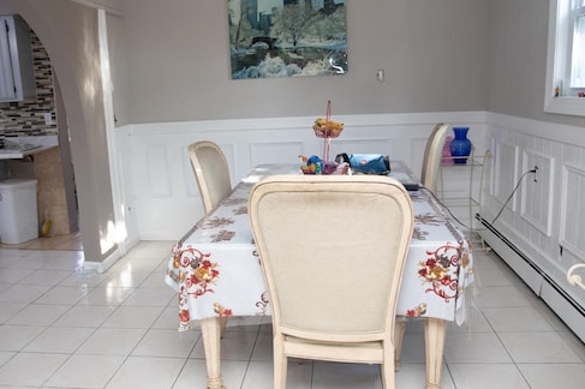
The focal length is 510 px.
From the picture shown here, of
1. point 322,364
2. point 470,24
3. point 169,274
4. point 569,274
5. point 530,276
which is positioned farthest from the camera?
point 470,24

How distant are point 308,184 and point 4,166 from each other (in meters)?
4.29

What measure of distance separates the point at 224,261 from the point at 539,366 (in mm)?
1544

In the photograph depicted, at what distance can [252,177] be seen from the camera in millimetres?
3131

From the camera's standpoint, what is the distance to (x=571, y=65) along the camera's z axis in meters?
2.79

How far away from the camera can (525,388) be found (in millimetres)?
2199

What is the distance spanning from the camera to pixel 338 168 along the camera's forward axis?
8.35 feet

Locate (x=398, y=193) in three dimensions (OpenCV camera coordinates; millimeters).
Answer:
(317, -2, 1552)

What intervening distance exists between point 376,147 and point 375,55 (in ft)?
2.40

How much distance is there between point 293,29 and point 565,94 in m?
2.06

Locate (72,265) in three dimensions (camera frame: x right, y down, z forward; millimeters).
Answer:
(-1723, 560, 3919)

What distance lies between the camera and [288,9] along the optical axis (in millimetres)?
4041

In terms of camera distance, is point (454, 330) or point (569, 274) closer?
point (569, 274)

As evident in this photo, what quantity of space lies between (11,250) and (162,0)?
2.54 meters

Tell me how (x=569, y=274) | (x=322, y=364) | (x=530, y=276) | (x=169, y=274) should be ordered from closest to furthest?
(x=569, y=274) < (x=169, y=274) < (x=322, y=364) < (x=530, y=276)

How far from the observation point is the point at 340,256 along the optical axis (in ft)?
5.52

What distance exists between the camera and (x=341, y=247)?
1.67 meters

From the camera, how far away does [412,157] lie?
4221 mm

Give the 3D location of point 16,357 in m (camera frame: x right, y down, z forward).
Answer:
(-1.42, 0.84, 2.56)

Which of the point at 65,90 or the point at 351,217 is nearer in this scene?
the point at 351,217

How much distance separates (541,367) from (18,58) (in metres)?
4.51

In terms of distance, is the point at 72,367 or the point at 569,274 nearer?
the point at 569,274

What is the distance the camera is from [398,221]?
160cm
